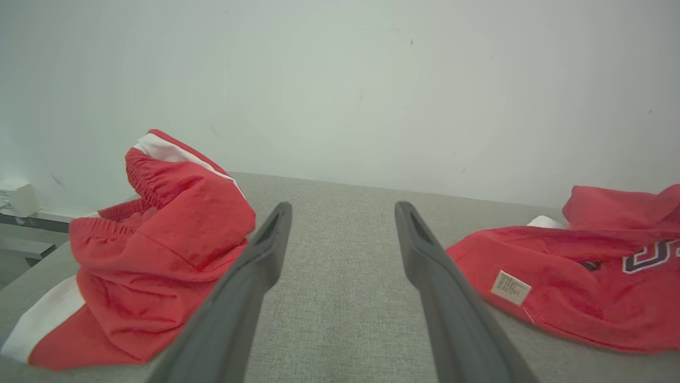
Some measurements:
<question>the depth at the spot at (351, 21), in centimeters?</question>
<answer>About 48.7 centimeters from the camera.</answer>
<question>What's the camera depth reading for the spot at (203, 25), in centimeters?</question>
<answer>49.5 centimeters from the camera.</answer>
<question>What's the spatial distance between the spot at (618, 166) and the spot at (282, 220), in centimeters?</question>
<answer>It's about 86.4 centimeters.</answer>
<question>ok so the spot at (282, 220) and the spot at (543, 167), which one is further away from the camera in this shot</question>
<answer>The farther one is the spot at (543, 167).</answer>
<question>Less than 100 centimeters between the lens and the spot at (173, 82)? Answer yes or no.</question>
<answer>yes</answer>
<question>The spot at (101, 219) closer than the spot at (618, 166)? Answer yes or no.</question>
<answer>yes</answer>
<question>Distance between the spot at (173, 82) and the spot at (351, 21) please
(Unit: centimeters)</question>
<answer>39.9 centimeters or so.</answer>
